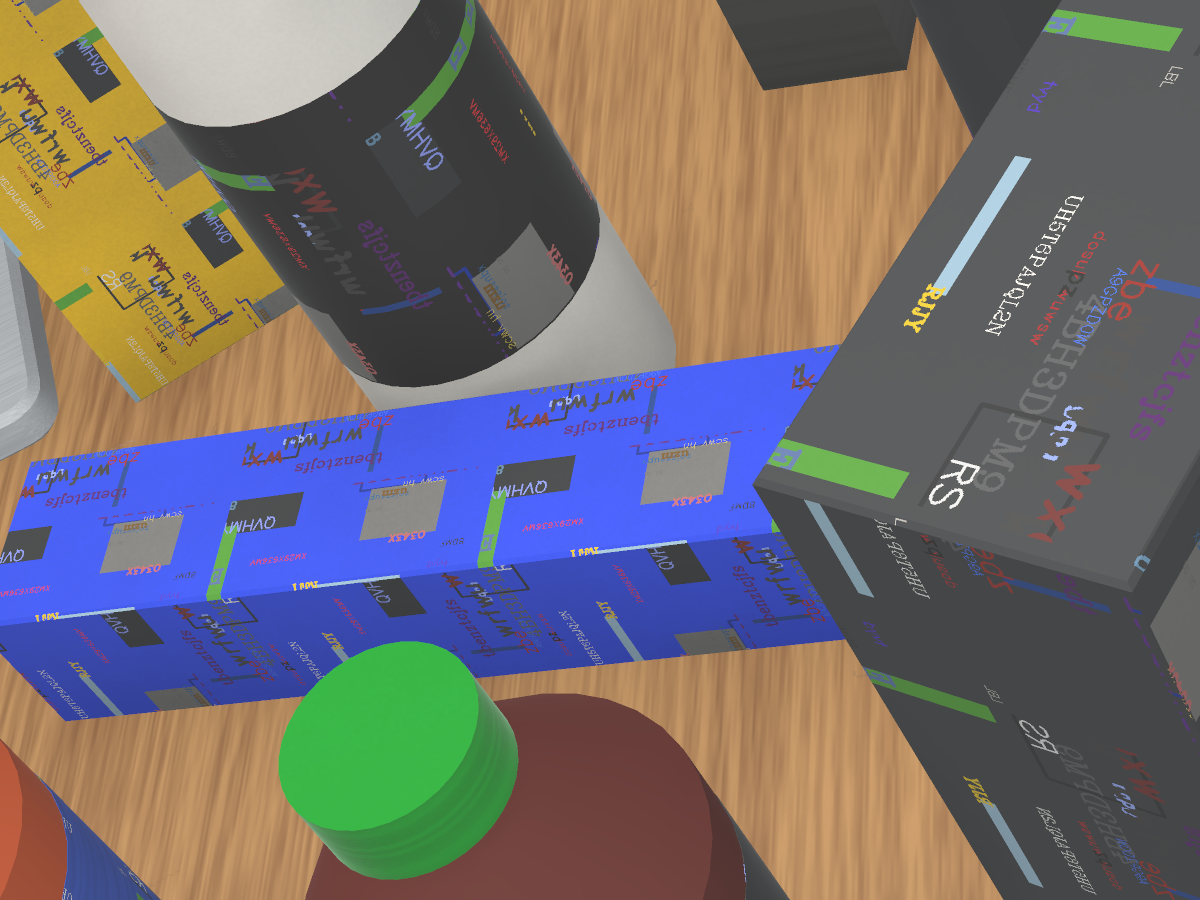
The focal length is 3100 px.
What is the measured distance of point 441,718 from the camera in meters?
0.415

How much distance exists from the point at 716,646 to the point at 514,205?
0.090 metres

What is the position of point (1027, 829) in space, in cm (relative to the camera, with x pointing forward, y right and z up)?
(43.1, 5.9, -5.3)

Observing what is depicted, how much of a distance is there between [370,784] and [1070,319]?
0.367 ft

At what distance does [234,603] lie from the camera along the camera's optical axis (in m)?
0.590

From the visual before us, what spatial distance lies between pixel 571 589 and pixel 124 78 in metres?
0.152

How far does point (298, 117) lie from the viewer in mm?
541

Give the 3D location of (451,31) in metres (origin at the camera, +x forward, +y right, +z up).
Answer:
(0.553, -0.026, 0.075)

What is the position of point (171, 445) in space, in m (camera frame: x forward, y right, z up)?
(0.621, -0.086, 0.001)

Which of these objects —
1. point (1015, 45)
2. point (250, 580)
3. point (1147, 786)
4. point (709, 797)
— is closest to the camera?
point (1147, 786)

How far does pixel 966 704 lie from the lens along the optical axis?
407mm

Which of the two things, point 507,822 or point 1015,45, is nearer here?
point 507,822

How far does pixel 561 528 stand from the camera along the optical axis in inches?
22.22

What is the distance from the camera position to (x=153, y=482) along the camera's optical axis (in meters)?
0.616

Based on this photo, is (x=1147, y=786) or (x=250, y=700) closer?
(x=1147, y=786)

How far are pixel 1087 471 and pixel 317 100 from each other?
0.700 ft

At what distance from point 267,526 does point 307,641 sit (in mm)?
23

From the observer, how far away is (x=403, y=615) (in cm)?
58.4

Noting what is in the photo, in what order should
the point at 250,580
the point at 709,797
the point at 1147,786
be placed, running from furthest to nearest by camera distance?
the point at 250,580, the point at 709,797, the point at 1147,786

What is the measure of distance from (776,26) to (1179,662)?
31.0cm

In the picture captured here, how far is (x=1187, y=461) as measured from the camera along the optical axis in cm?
36.0

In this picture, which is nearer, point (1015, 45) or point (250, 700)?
point (1015, 45)

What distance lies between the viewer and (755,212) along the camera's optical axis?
64.8cm
